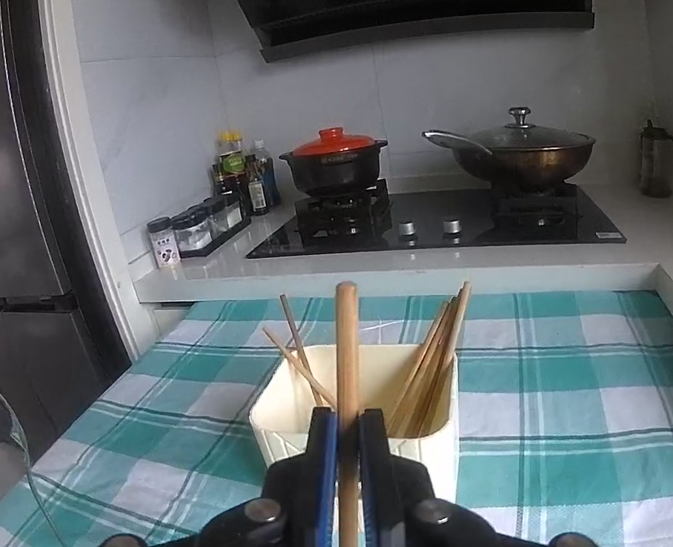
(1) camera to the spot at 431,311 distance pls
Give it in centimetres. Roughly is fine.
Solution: 71 centimetres
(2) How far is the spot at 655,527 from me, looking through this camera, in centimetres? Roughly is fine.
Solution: 28 centimetres
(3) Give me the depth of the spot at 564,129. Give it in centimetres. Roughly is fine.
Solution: 108 centimetres
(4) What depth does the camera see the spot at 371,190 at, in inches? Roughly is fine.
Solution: 41 inches
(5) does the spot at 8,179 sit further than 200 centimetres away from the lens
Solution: No
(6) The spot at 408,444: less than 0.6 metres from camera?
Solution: Yes
